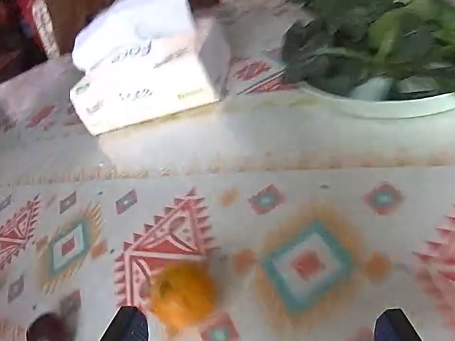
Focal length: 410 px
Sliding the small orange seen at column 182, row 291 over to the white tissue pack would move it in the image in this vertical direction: up.
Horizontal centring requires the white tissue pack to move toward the right.
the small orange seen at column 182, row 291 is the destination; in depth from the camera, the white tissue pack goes closer
